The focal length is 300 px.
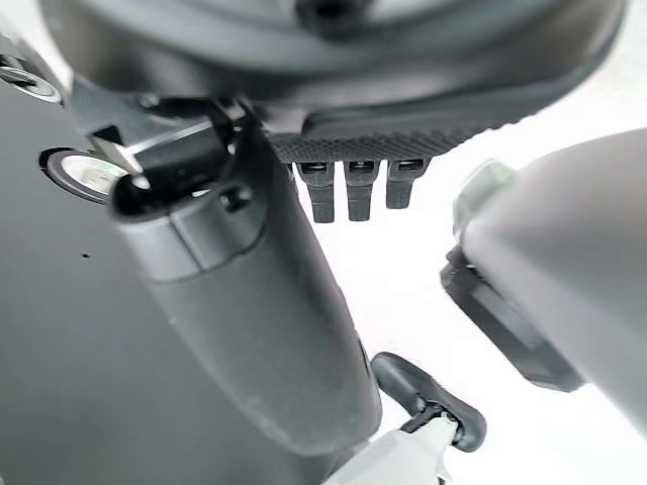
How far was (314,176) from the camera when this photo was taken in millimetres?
121

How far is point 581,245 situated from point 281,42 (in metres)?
0.139

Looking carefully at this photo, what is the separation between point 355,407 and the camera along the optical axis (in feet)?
0.278

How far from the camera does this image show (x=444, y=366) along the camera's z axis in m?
0.524

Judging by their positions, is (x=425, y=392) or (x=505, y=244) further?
(x=425, y=392)

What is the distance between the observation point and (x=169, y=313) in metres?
0.064

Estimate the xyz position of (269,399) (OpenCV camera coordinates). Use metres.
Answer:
(-0.013, 0.035, 0.072)

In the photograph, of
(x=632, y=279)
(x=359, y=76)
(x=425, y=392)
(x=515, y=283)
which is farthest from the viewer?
(x=425, y=392)

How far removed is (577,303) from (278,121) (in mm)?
129

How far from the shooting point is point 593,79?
35.8 cm

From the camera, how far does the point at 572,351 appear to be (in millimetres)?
123

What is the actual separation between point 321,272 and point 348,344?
0.073ft

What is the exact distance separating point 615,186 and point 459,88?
12.3 cm

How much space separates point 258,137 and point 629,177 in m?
0.155

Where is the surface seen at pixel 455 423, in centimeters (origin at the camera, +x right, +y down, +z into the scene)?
(22.3, 28.9, 50.7)

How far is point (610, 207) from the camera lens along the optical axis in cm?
12.3

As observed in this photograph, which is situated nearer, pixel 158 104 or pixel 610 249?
pixel 158 104

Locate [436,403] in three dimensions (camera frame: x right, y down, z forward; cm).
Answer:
(19.5, 26.0, 51.7)

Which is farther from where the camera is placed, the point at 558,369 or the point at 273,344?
the point at 558,369

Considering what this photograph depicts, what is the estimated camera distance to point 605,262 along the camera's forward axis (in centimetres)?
11.3

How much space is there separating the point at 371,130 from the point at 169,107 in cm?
4.1

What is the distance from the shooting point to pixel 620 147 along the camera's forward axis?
0.455 feet

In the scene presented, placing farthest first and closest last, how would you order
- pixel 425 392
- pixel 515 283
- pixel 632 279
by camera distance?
1. pixel 425 392
2. pixel 515 283
3. pixel 632 279
